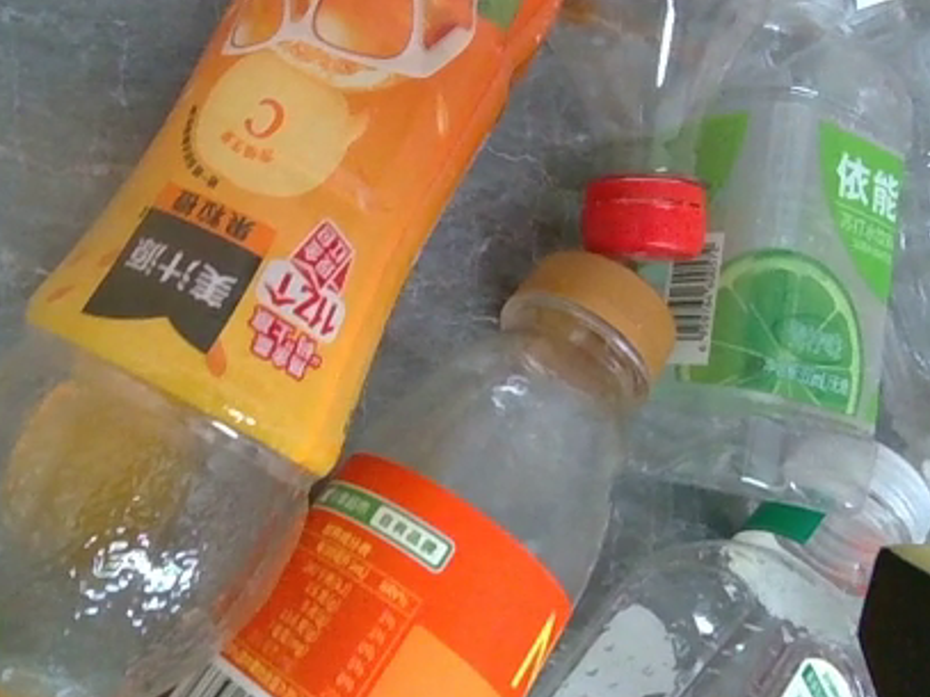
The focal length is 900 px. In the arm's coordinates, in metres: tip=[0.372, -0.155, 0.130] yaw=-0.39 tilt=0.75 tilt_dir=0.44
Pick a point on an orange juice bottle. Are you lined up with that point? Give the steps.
Orange juice bottle: pixel (131, 460)
Going straight down, the gripper lands at: (230, 506)
Gap right in the picture ≈ -0.015 m
Gap up in the picture ≈ 0.009 m
Picture right, in the arm's axes = (cos(yaw), sin(yaw)) = (cos(-0.39), sin(-0.39)) = (0.925, -0.380)
Picture up, in the arm's axes = (-sin(yaw), cos(yaw)) = (0.380, 0.925)
Move = gap right × picture right + gap up × picture up = -0.015 × (0.925, -0.380) + 0.009 × (0.380, 0.925) = (-0.010, 0.014) m
Target = tip + move = (0.372, -0.155) + (-0.010, 0.014) = (0.362, -0.141) m
Distance to move = √((-0.010)² + 0.014²) = 0.017 m
Lined up (within 0.02 m)? 0.017 < 0.02, so yes
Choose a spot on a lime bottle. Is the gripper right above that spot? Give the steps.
Lime bottle: pixel (800, 140)
Going straight down, the gripper lands at: (230, 506)
Gap right in the picture ≈ 0.148 m
Gap up in the picture ≈ 0.074 m
Picture right, in the arm's axes = (cos(yaw), sin(yaw)) = (cos(-0.39), sin(-0.39)) = (0.925, -0.380)
Picture up, in the arm's axes = (-sin(yaw), cos(yaw)) = (0.380, 0.925)
Move = gap right × picture right + gap up × picture up = 0.148 × (0.925, -0.380) + 0.074 × (0.380, 0.925) = (0.165, 0.012) m
Target = tip + move = (0.372, -0.155) + (0.165, 0.012) = (0.537, -0.143) m
Distance to move = √(0.165² + 0.012²) = 0.165 m
Lined up (within 0.02 m)? 0.165 ≥ 0.02, so no
